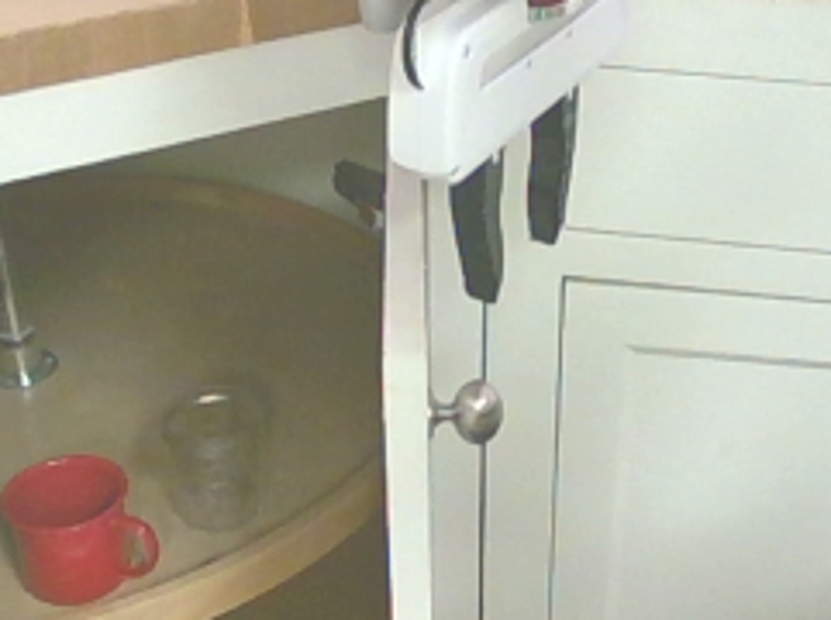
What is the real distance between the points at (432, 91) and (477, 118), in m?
0.036
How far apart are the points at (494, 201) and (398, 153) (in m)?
0.079
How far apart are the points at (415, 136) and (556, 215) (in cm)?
16.8
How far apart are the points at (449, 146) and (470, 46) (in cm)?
4.6
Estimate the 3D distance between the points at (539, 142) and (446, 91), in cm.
15.3
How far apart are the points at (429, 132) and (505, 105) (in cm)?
5.7
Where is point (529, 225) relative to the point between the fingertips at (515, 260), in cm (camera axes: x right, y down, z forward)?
0.8, -2.0, 2.4
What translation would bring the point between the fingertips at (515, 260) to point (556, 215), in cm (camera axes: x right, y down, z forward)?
2.3, -2.5, 1.1
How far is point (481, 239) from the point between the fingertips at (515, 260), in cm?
5.9
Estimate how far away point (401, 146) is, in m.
0.614
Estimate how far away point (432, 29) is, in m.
0.591
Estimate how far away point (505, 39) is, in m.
0.634
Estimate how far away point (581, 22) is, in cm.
69.7
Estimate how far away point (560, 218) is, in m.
0.759
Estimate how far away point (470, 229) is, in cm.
69.0
